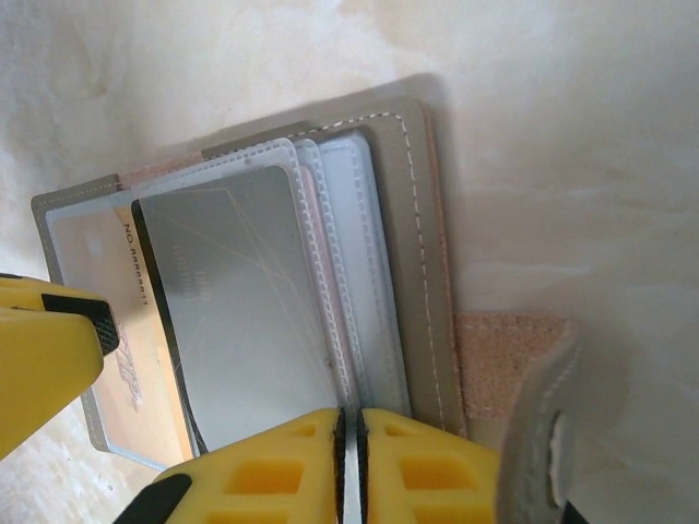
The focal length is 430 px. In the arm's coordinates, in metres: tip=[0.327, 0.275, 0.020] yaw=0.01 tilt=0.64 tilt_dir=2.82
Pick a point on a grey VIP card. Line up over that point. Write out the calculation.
Grey VIP card: at (222, 239)
Where the gripper would land: (373, 410)
Offset right in the picture ~ -0.037 m
Offset up in the picture ~ 0.038 m
Picture right, in the arm's axes = (cos(yaw), sin(yaw)) = (cos(0.01), sin(0.01)) = (1.000, 0.010)
Picture up, in the arm's axes = (-sin(yaw), cos(yaw)) = (-0.010, 1.000)
Move = offset right * picture right + offset up * picture up = -0.037 * (1.000, 0.010) + 0.038 * (-0.010, 1.000) = (-0.037, 0.038) m
Target = tip + move = (0.327, 0.275) + (-0.037, 0.038) = (0.290, 0.313) m
Distance to move = sqrt((-0.037)**2 + 0.038**2) = 0.053 m
Lined up before moving (within 0.02 m)? 0.053 >= 0.02, so no
